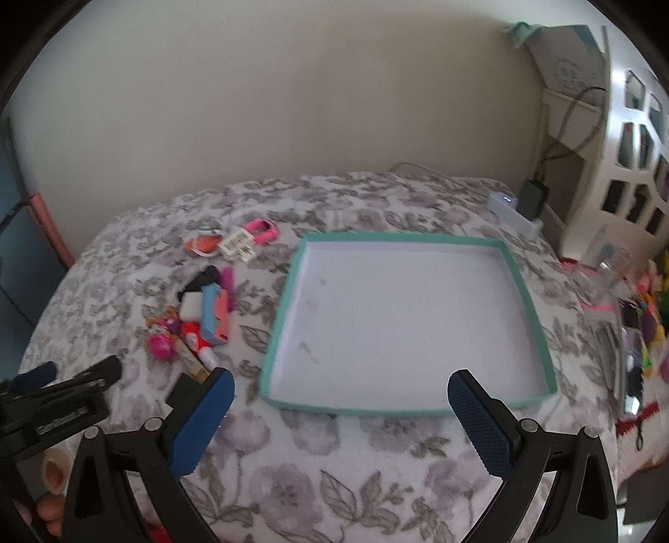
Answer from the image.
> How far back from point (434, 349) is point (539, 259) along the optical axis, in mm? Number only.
74
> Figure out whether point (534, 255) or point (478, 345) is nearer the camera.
point (478, 345)
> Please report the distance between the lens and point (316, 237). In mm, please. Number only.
354
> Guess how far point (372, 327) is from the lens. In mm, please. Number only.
281
